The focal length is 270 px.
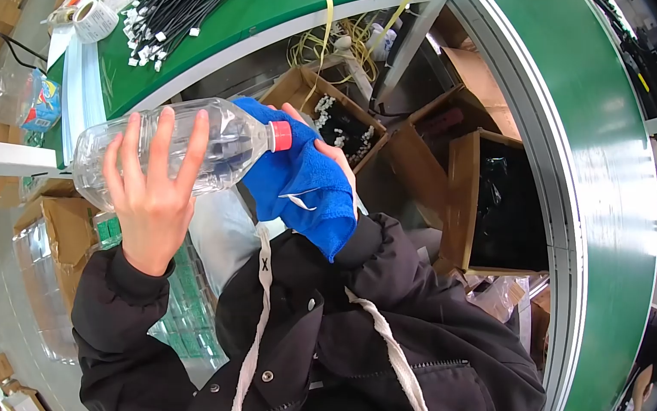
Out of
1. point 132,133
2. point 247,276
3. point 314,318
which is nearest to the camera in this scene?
point 132,133

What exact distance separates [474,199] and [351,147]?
535mm

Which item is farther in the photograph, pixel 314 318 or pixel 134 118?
pixel 314 318

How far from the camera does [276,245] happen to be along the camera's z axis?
0.461 metres

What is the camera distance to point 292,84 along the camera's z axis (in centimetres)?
97.0

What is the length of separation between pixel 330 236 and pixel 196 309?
71.1 cm

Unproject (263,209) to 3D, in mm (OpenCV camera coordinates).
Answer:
(-80, 5, 317)

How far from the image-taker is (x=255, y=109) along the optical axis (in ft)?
0.855

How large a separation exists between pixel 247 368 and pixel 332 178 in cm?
19.9

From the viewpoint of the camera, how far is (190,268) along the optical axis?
754 millimetres

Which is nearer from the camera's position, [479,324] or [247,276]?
[479,324]

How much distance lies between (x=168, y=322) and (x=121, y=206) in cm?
80.8

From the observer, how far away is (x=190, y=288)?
0.756 meters

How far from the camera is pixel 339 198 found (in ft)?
0.810

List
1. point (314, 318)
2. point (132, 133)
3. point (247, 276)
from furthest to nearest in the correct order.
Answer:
1. point (247, 276)
2. point (314, 318)
3. point (132, 133)

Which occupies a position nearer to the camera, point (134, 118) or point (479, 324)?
point (134, 118)

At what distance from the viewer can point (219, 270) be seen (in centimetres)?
45.2

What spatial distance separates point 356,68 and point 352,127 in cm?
26.3

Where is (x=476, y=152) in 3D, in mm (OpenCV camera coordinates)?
(343, -123, 533)

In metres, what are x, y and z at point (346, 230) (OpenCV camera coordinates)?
(0.019, 0.025, 0.270)

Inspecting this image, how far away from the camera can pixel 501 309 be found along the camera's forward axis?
2.686ft

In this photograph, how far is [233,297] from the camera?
16.88 inches

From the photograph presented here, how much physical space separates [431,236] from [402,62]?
72.9cm
